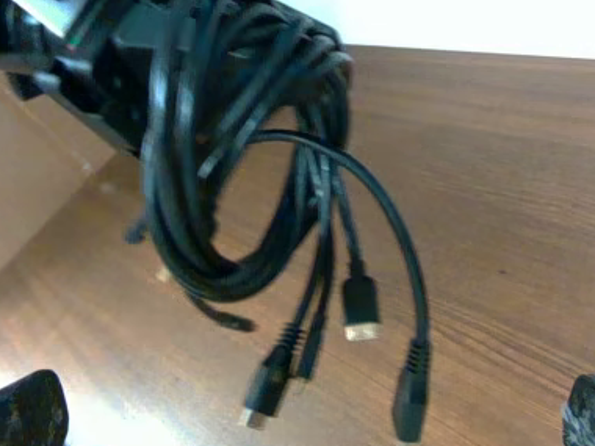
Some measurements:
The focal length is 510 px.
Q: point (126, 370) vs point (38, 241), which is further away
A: point (38, 241)
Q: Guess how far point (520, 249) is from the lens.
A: 50.6 cm
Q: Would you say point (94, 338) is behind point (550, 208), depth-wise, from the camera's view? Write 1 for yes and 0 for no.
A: 1
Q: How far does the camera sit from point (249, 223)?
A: 71.7 cm
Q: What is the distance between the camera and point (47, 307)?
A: 80.4 cm
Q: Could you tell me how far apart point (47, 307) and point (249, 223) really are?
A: 35.9 cm
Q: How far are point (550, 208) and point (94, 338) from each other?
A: 60.1 cm
